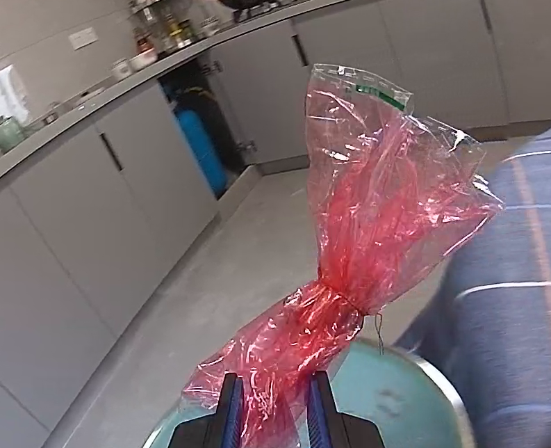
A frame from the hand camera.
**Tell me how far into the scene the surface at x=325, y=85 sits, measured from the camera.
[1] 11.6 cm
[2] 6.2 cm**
[1]

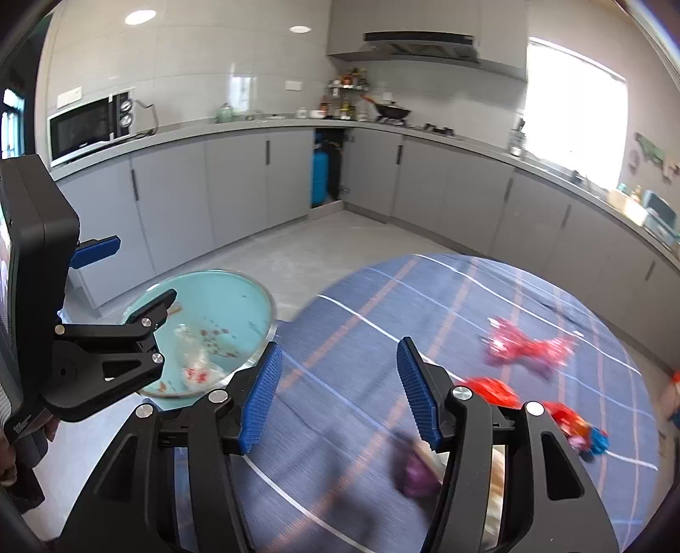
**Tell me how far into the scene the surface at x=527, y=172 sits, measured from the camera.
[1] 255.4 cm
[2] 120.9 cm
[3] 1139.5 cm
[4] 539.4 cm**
[2]

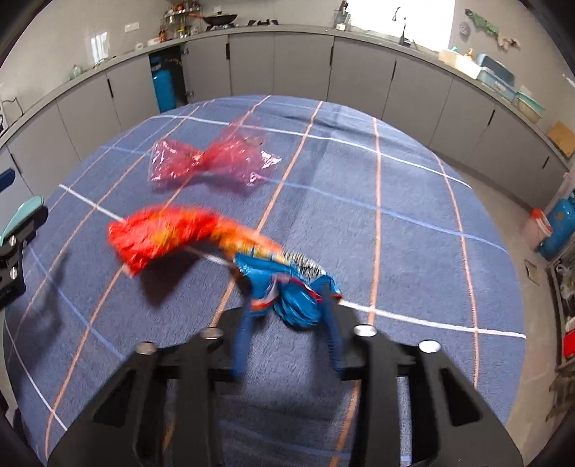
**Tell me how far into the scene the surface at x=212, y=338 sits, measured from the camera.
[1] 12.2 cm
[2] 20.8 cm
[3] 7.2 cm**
[3]

